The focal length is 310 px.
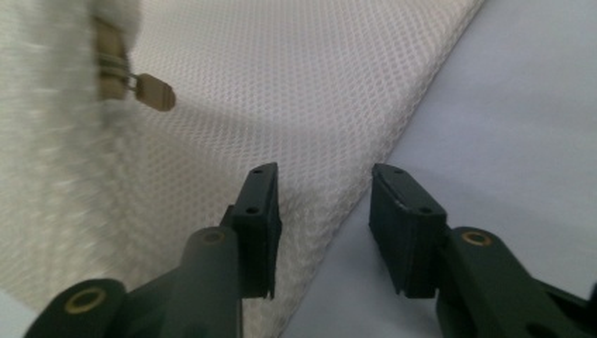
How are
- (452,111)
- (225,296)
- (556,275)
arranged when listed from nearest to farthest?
1. (225,296)
2. (556,275)
3. (452,111)

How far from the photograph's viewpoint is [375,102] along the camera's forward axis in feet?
0.464

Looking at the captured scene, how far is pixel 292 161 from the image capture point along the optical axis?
0.137 meters

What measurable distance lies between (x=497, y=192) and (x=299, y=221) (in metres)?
0.077

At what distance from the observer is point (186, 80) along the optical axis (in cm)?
19.9

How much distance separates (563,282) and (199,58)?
0.220 metres

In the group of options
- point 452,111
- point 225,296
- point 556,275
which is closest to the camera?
point 225,296

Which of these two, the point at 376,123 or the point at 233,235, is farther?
the point at 376,123

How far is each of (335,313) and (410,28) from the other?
0.490 ft

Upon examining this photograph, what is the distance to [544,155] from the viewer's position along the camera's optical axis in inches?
4.63

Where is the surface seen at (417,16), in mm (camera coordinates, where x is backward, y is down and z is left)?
(-169, -85, -66)

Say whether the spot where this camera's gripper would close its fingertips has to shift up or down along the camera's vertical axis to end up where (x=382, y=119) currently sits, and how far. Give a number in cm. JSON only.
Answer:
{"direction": "up", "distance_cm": 2.8}

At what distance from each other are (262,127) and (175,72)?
9.1 cm

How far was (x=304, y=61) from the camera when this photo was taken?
18.2cm

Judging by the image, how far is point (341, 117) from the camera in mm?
146

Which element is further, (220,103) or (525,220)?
(220,103)

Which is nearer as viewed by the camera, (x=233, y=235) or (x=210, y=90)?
(x=233, y=235)

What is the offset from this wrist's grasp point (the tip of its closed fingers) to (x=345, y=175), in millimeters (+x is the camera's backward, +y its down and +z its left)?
(-8, -4, -10)

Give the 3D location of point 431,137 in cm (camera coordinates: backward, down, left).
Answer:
(-13.6, -1.4, -5.9)

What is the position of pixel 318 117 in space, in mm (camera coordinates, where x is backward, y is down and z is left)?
(-153, -25, -10)

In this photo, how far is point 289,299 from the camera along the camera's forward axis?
3.86 inches

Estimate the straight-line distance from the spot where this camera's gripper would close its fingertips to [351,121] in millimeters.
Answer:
43

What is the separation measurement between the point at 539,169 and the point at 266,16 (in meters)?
0.183

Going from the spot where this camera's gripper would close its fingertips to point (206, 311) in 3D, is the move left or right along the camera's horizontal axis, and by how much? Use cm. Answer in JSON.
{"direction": "left", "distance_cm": 2.4}

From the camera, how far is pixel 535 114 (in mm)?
126

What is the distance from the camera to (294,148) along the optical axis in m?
0.142

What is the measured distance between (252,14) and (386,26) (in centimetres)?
9.7
